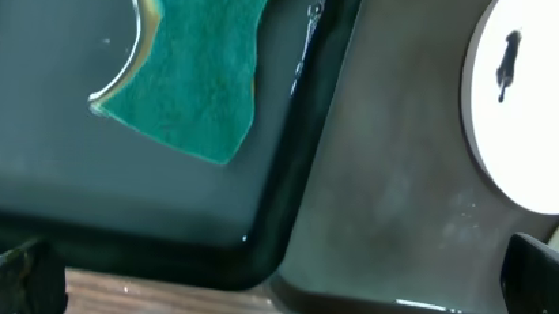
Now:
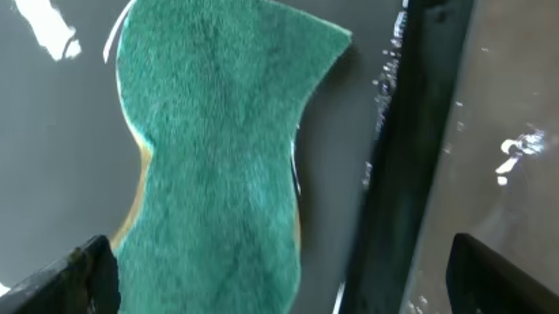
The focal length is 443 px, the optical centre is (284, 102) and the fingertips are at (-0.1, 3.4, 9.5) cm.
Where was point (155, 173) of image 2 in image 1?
[164, 26]
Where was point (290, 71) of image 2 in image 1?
out of view
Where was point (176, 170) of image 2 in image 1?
[181, 24]
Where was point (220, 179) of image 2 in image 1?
[208, 37]
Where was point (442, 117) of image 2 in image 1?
[351, 23]
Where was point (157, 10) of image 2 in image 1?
out of view
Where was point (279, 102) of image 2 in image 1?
out of view
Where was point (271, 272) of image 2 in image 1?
[234, 110]
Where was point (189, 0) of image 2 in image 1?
out of view
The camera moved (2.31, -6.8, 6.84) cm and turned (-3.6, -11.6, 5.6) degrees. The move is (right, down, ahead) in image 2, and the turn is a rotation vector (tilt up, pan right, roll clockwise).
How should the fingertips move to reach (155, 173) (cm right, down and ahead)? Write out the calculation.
Same point in image 1: (164, 26)
Lens distortion: small
With the camera's turn undone = (164, 26) rotated by (3.6, 11.6, -5.6) degrees = (248, 8)
Shift in y = 8 - 173 = -165 px
Pixels from centre = 8 - 102 = -94 px
Depth = (focal length * move down - pixels from centre * move ahead) / shift = (443 * (-6.8) - (-94) * 6.84) / (-165) = (-3012.4 - (-642.96)) / (-165) = -2369.44 / (-165) = 14.4 cm
Right of the camera = (x - centre x) * depth / focal length = (155 - 284) * 14.4 / 443 = -4.2 cm
Down from the camera = (y - centre y) * depth / focal length = (173 - 102) * 14.4 / 443 = 2.3 cm
From the fingertips = (right, down, depth) - fingertips = (-4.2, 2.3, 14.4) - (-0.1, 3.4, 9.5) = (-4.1, -1.1, 4.9) cm
Between the fingers? no
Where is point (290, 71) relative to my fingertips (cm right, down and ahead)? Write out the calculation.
Same point in image 1: out of view, so can't triangulate
Depth: about 14.2 cm
Right of the camera = (x - centre x) * depth / focal length = (290 - 284) * 14.2 / 443 = 0.2 cm
Down from the camera = (y - centre y) * depth / focal length = (71 - 102) * 14.2 / 443 = -1.0 cm
From the fingertips = (right, down, depth) - fingertips = (0.2, -1.0, 14.2) - (-0.1, 3.4, 9.5) = (0.3, -4.4, 4.7) cm
Between the fingers? no
